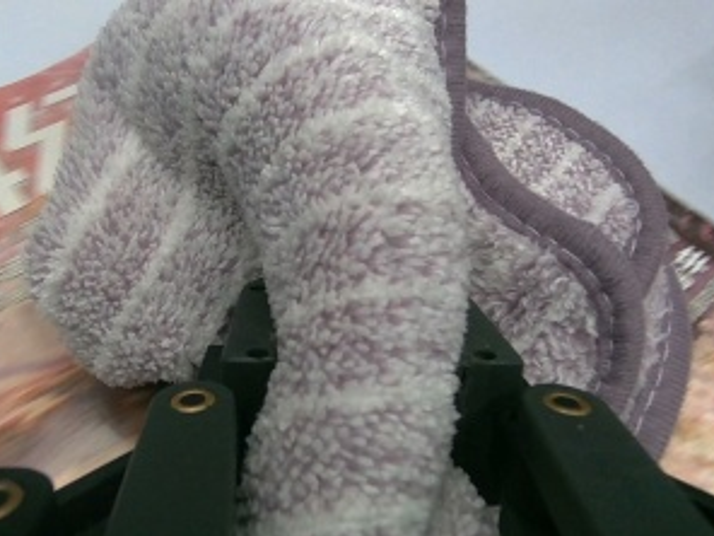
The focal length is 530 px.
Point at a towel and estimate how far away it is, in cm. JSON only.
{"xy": [295, 153], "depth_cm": 6.7}
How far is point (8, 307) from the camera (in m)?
0.124
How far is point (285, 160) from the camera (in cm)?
6.8
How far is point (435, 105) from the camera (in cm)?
7.1
